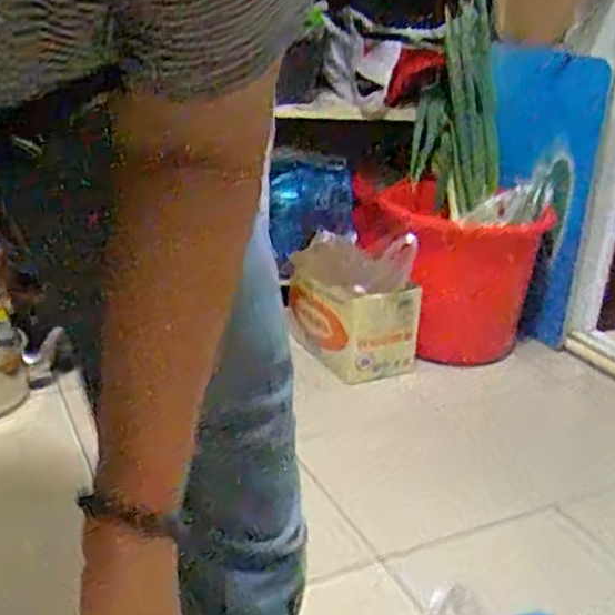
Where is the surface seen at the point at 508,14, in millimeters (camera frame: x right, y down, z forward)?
(419, -608, 1586)

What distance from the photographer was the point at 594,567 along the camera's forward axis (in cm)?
109.0

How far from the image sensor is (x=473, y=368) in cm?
158.1

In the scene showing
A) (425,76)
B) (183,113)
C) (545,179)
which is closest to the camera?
(183,113)

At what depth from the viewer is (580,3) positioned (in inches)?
58.12

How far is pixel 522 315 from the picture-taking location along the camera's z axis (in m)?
1.568

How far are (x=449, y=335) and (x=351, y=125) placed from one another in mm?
516

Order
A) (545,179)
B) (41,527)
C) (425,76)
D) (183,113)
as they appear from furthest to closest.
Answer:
(425,76) > (545,179) > (41,527) > (183,113)

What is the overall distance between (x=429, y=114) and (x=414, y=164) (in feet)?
0.359

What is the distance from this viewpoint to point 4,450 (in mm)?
1236

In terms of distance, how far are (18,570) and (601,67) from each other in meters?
1.360

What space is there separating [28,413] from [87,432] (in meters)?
0.113

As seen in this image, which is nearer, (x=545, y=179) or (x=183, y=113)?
(x=183, y=113)

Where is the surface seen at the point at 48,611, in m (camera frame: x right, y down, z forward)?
(-0.383, 0.449, 1.119)

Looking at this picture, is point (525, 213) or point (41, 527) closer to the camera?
point (41, 527)

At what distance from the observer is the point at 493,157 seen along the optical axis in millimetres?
1566

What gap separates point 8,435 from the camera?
1.244 meters

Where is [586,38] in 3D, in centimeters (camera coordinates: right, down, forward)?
(53.9, -52.0, 147.4)

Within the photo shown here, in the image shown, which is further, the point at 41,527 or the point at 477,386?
the point at 477,386

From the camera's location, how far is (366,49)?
1.612 metres

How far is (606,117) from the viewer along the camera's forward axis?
1.478 m

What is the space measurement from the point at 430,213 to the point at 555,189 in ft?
0.822

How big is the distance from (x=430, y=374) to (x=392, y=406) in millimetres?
105
